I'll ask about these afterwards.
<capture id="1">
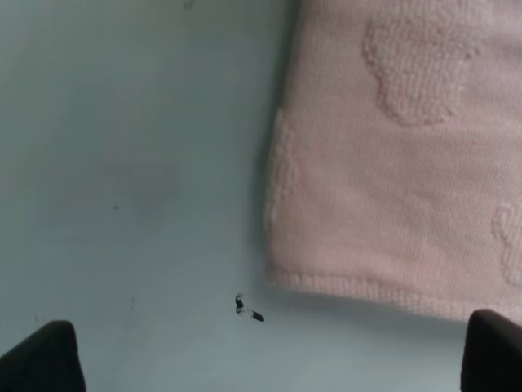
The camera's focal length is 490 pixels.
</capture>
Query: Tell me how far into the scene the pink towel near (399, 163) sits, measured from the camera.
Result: about 15.4 cm
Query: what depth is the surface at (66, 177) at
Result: about 16.5 cm
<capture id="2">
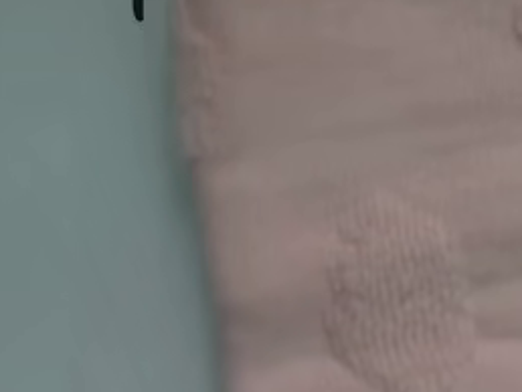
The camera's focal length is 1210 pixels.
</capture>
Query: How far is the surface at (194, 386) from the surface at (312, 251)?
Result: about 3.7 cm
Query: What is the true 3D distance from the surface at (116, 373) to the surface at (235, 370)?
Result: about 2.5 cm
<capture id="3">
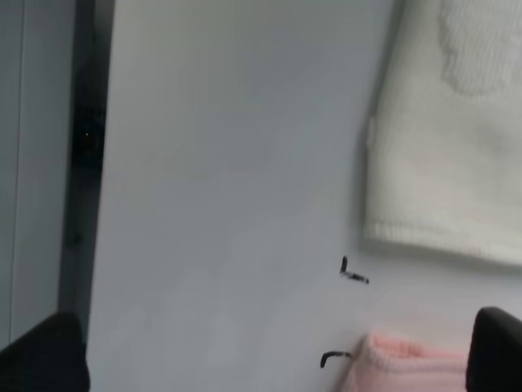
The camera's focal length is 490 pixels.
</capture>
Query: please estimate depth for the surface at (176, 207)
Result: about 18.9 cm
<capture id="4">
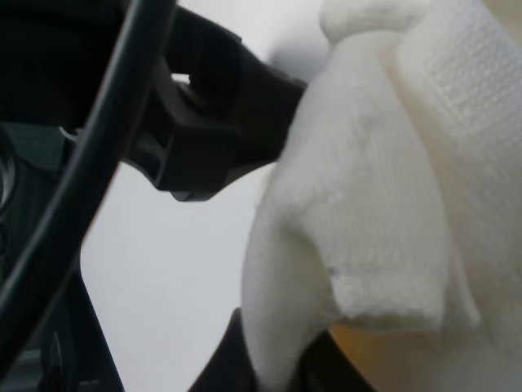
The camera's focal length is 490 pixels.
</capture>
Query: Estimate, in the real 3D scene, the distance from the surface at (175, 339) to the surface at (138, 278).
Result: about 7.5 cm
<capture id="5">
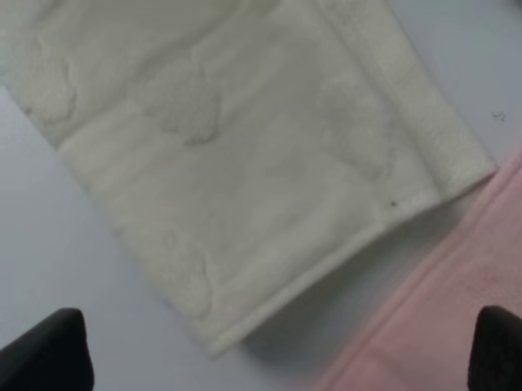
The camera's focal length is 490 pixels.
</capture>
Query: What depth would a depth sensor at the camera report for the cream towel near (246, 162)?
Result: about 19.3 cm
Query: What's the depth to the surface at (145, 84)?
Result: about 19.6 cm
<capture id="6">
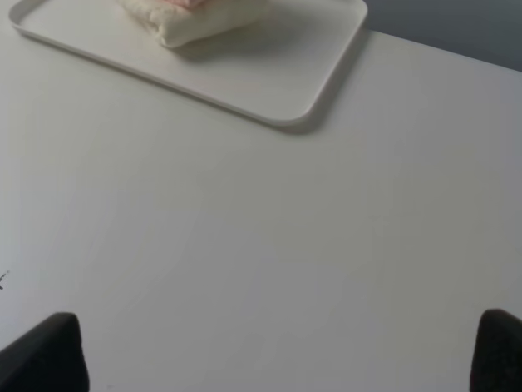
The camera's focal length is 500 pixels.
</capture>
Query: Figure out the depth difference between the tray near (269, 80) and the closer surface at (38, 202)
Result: about 11.9 cm
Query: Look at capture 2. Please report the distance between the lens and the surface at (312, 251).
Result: about 24.3 cm
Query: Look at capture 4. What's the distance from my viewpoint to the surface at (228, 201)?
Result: about 25.8 cm
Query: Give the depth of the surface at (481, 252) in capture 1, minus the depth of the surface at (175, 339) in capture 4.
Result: -14.3 cm
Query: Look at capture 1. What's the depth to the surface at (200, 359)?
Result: about 17.7 cm
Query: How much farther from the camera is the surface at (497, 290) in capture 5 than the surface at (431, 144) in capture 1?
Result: 3.1 cm
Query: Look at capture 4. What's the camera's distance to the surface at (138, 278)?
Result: about 36.1 cm
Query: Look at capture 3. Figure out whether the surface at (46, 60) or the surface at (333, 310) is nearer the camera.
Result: the surface at (333, 310)
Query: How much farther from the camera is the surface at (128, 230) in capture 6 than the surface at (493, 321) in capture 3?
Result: 32.5 cm
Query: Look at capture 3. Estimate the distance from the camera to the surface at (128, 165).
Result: about 18.7 cm
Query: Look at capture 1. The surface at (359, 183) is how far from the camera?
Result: about 15.6 cm
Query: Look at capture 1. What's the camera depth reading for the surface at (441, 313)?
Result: about 15.9 cm
